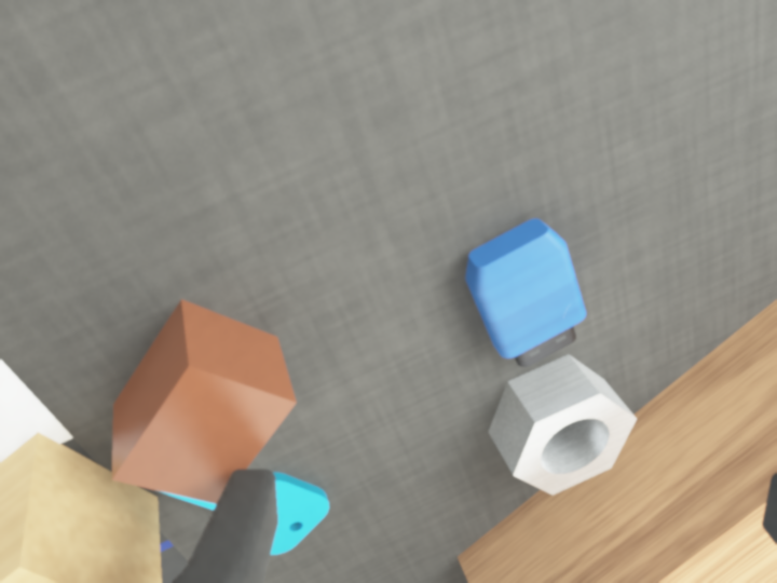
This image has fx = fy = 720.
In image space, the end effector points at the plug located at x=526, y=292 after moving up.
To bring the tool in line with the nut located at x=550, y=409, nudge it right.
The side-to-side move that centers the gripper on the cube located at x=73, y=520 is 9.4 cm to the left.
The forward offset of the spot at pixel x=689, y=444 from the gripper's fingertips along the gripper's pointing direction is 5.0 cm.
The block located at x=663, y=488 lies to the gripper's right.
